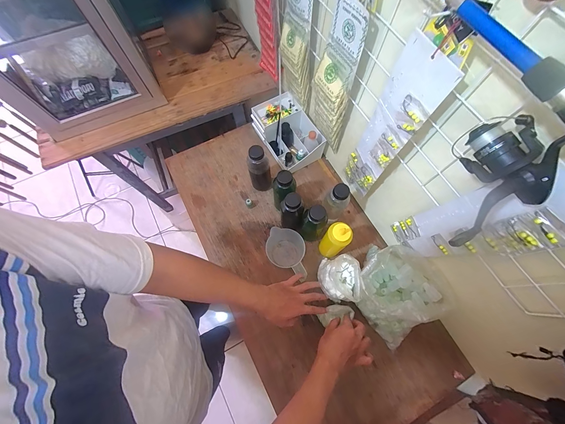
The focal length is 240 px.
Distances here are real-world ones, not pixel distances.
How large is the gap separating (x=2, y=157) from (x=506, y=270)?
5.639 feet

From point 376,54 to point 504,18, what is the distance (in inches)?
8.11

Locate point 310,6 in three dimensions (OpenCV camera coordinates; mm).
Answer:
(58, -435, 514)

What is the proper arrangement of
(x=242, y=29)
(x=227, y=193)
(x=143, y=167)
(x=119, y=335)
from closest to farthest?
(x=119, y=335) → (x=227, y=193) → (x=242, y=29) → (x=143, y=167)

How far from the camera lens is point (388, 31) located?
407mm

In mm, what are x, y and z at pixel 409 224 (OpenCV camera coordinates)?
(300, 29, 570)

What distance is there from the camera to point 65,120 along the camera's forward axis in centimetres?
70.4

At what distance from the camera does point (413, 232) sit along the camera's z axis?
1.865ft

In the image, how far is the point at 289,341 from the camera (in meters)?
0.646

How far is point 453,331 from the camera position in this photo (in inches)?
23.65

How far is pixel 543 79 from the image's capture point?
0.722 feet

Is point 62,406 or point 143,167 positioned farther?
point 143,167

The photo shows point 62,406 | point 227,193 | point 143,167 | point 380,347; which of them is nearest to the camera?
point 62,406

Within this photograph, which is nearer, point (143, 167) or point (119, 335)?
point (119, 335)

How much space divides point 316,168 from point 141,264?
1.992ft

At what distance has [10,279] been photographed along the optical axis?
0.672ft

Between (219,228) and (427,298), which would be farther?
(219,228)

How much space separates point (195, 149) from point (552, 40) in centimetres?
82.8

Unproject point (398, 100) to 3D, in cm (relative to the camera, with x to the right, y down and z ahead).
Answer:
(19.6, -18.8, 40.9)

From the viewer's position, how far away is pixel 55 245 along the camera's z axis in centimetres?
25.5

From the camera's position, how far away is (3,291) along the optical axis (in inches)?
7.72

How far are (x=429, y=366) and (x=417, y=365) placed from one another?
31 millimetres

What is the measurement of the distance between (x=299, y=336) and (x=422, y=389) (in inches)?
12.89
